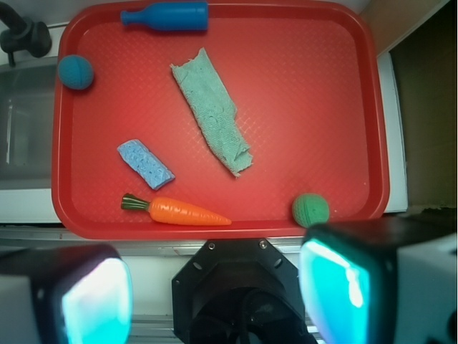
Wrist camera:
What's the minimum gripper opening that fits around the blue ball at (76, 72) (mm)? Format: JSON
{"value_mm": 41}
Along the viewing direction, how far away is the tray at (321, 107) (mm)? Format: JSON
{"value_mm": 306}
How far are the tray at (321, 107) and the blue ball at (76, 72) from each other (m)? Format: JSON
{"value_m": 0.310}
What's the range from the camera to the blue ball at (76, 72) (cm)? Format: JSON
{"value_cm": 27.2}
